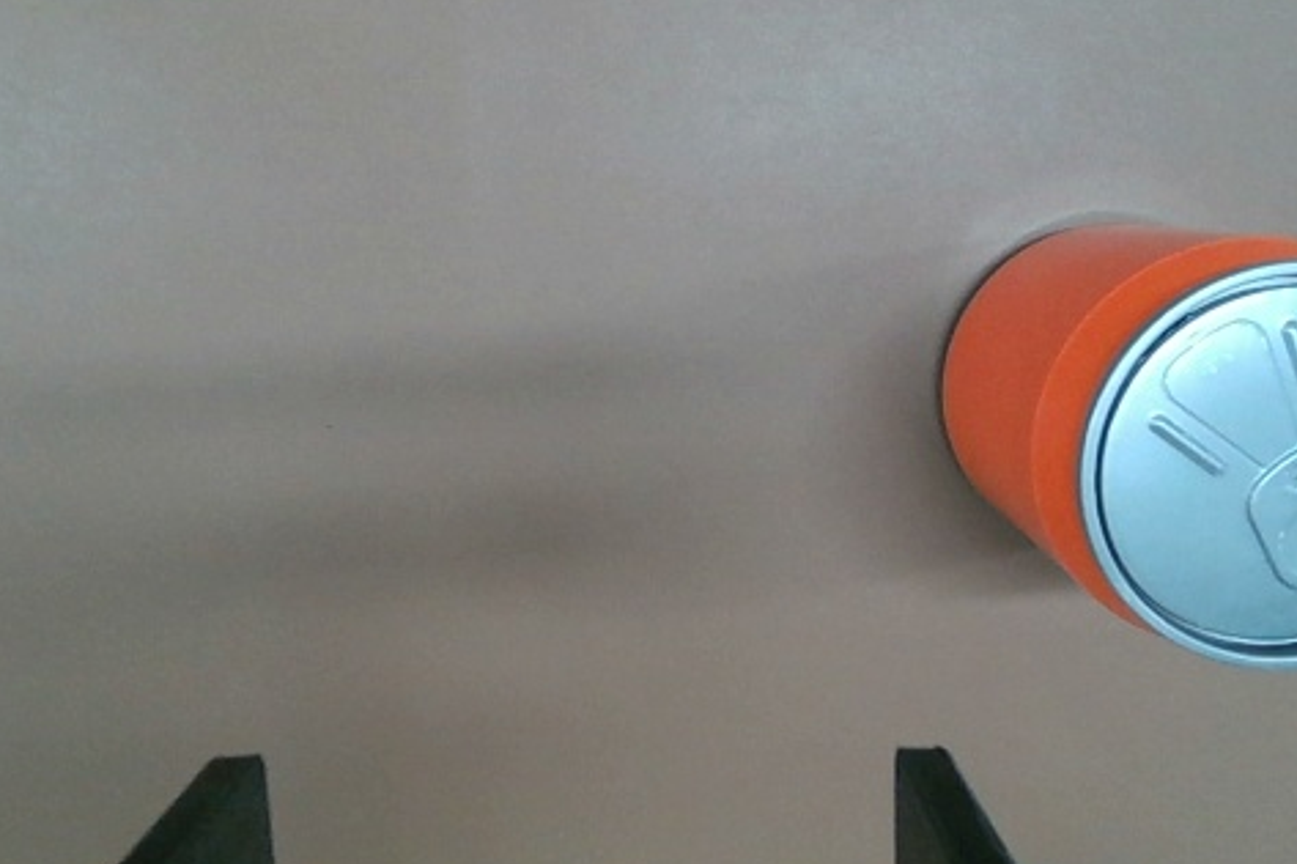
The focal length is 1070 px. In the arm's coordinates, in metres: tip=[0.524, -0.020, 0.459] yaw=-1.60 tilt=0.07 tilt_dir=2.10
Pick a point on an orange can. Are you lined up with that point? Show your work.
Orange can: at (1224, 462)
Spot straight below the gripper: (677, 358)
Gap right in the picture ~ 0.222 m
Gap up in the picture ~ -0.016 m
Picture right, in the arm's axes = (cos(yaw), sin(yaw)) = (cos(-1.60), sin(-1.60)) = (-0.029, -1.000)
Picture up, in the arm's axes = (-sin(yaw), cos(yaw)) = (1.000, -0.029)
Move = gap right * picture right + gap up * picture up = 0.222 * (-0.029, -1.000) + (-0.016) * (1.000, -0.029) = (-0.022, -0.222) m
New position = tip + move = (0.524, -0.020) + (-0.022, -0.222) = (0.502, -0.242) m
Distance to move = sqrt((-0.022)**2 + (-0.222)**2) = 0.223 m
Lined up (within 0.02 m)? 0.223 >= 0.02, so no
